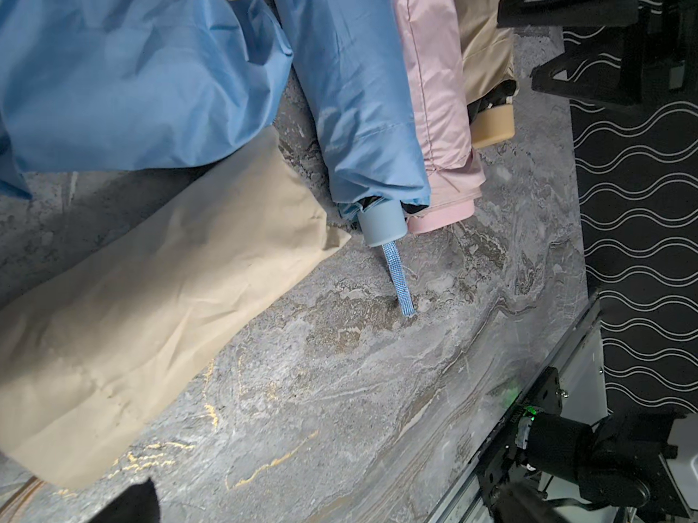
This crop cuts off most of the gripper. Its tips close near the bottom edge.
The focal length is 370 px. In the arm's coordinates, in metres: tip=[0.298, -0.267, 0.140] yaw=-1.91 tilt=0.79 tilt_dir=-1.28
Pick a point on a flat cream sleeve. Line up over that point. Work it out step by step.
Flat cream sleeve: at (130, 342)
Going straight down, the gripper lands at: (178, 394)
Gap right in the image ≈ -0.030 m
Gap up in the image ≈ 0.034 m
Image right, in the arm's axes = (cos(yaw), sin(yaw)) = (cos(-1.91), sin(-1.91)) = (-0.333, -0.943)
Image up, in the arm's axes = (-sin(yaw), cos(yaw)) = (0.943, -0.333)
Move = gap right · image right + gap up · image up = -0.030 · (-0.333, -0.943) + 0.034 · (0.943, -0.333) = (0.042, 0.017) m
Goal = tip + move = (0.298, -0.267) + (0.042, 0.017) = (0.340, -0.250) m
Length of the move = √(0.042² + 0.017²) = 0.045 m
Already lined up (within 0.02 m)? 0.045 ≥ 0.02, so no
